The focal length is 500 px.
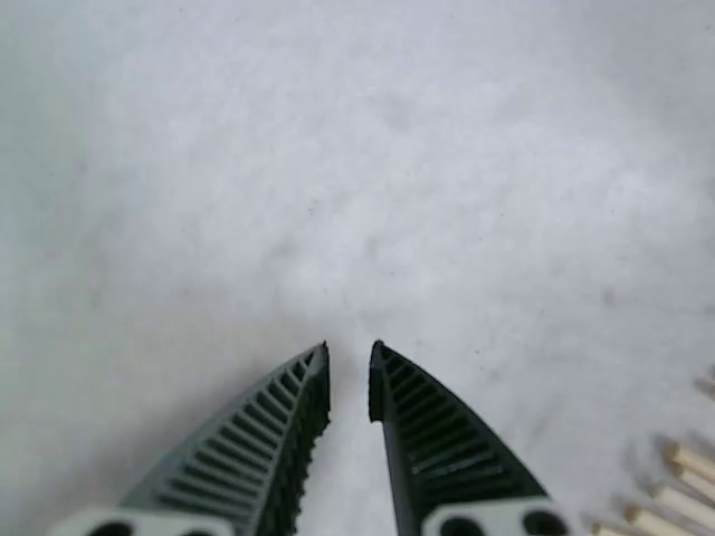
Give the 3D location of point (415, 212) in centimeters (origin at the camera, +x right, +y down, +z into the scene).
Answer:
(1.7, -1.7, 15.2)

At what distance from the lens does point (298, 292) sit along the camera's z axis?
0.463 feet

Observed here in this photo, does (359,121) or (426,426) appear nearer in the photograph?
(426,426)

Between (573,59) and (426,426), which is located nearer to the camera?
(426,426)

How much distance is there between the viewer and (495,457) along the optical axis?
0.304 feet

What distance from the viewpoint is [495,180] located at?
0.159 m

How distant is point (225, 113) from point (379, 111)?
0.047 m

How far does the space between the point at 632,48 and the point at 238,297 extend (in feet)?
0.532

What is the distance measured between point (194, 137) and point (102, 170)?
0.027 metres

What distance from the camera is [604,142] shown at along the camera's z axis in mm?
168

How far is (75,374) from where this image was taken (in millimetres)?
128

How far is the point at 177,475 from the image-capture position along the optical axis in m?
0.081

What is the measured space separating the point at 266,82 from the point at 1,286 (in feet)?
0.306

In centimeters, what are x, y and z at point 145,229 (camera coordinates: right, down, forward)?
(-5.9, -1.1, 14.0)

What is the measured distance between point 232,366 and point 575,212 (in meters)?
0.114

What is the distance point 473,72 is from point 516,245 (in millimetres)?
61

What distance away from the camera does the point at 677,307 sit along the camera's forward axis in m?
0.155

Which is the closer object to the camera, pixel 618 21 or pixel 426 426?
pixel 426 426

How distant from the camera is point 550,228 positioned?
0.157 meters

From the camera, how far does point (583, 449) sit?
140 mm

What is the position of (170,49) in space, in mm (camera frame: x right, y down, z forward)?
(-57, -67, 155)
